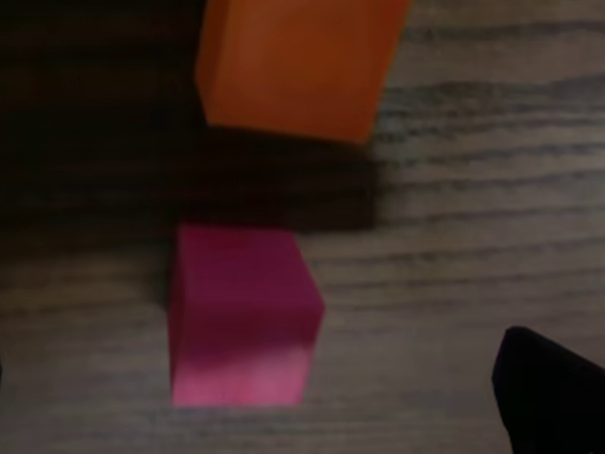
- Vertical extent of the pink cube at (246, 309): 0.027 m
